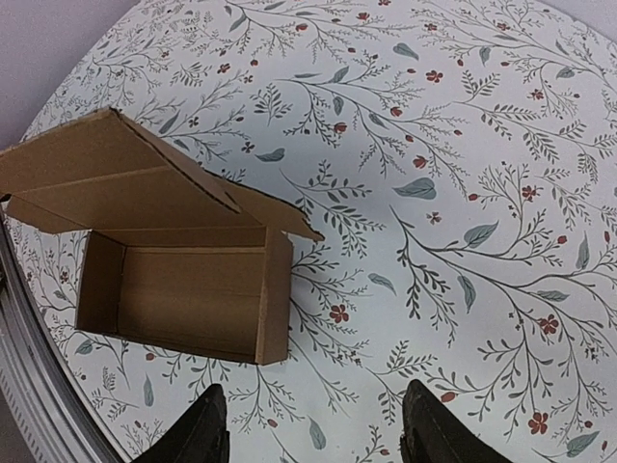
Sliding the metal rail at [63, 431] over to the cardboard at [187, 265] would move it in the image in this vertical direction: up.
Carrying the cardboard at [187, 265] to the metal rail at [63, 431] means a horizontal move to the left in the frame.
